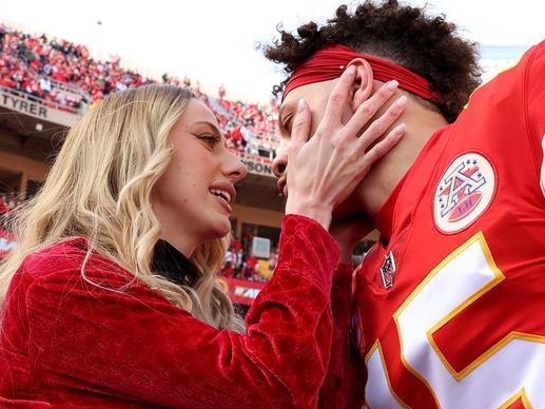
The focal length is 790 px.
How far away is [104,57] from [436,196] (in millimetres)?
29271

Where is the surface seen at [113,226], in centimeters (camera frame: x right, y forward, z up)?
(-41, 209, -6)

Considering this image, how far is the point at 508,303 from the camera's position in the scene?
1294 mm

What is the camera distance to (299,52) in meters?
2.05

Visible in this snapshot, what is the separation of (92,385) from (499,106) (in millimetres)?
1054

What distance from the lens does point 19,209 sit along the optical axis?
102 inches

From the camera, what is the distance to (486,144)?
4.45 ft

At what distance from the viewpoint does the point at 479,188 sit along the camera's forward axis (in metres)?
1.36

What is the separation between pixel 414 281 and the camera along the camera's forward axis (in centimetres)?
149

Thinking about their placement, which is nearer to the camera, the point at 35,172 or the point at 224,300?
the point at 224,300

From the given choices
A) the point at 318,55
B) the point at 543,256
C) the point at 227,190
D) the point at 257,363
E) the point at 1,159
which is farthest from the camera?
the point at 1,159

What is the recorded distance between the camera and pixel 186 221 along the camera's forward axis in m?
2.35

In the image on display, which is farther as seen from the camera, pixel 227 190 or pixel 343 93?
pixel 227 190

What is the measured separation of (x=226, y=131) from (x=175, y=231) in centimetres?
2503

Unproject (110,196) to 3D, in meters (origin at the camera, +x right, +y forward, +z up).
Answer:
(-0.44, 2.20, 0.02)

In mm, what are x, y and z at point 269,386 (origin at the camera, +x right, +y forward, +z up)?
(-7, 1670, -383)

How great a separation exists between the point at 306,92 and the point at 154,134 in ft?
1.82

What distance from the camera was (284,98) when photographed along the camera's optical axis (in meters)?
2.10

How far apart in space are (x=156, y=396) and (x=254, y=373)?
0.22 m

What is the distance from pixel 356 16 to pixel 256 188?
24.7m

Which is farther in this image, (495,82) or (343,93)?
(343,93)

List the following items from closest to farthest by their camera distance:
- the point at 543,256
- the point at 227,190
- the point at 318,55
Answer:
the point at 543,256 → the point at 318,55 → the point at 227,190

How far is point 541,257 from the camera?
4.10ft
